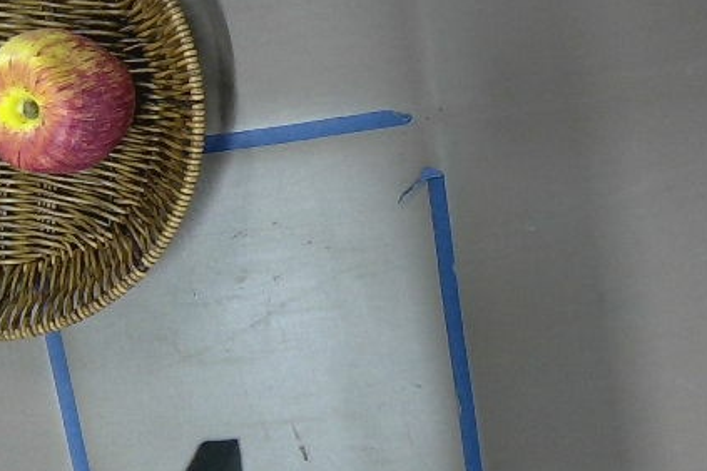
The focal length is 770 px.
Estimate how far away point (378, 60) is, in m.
0.427
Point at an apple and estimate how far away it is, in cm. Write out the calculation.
Pixel: (54, 91)
Opposite edges: (55, 29), (55, 172)
Apparent span = 172 - 29 = 143 px
Actual span: about 7.2 cm
Depth = focal length * actual span / apparent span = 770 * 7.2 / 143 = 38.8 cm
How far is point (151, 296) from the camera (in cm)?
44.6
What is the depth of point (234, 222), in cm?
44.0
